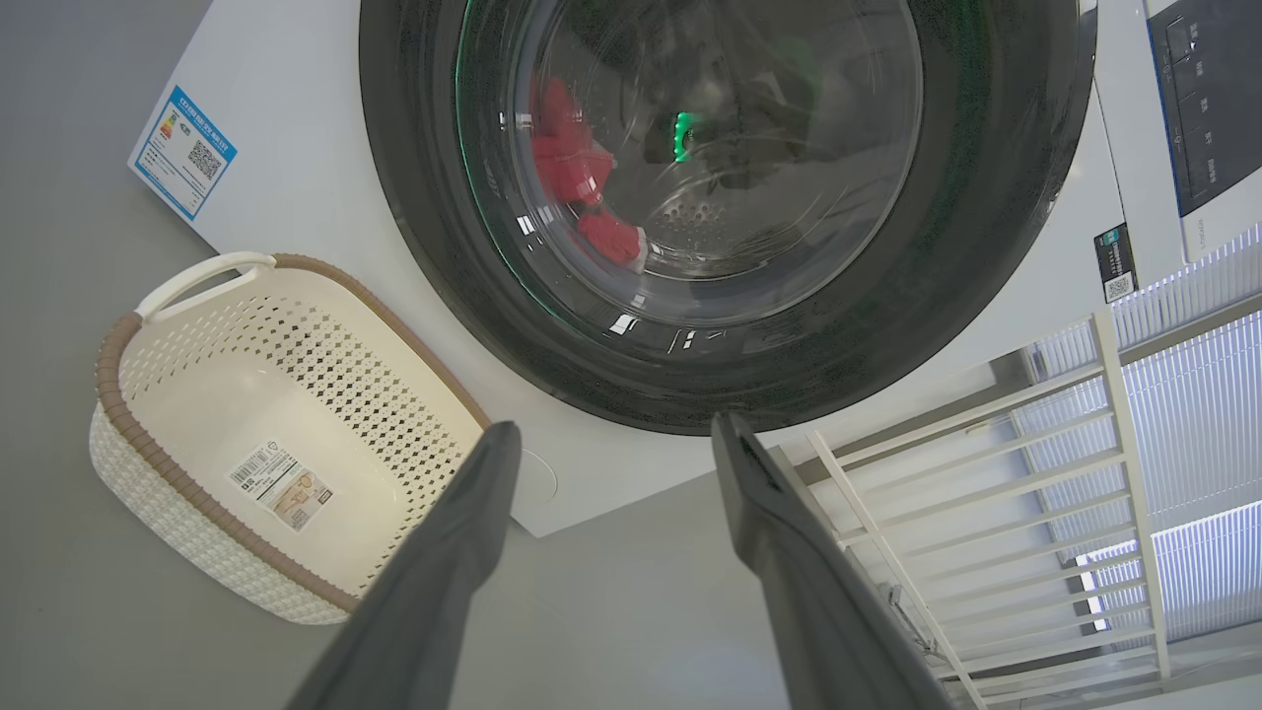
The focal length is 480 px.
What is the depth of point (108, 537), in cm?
29.9
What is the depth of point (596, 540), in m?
0.730
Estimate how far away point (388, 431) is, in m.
0.479
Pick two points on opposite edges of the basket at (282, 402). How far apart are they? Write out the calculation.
Actual span ≈ 22.7 cm
Edge pixels: (172, 546), (368, 292)
Span in pixels = √((368 - 172)² + (546 - 292)²) = 321 px
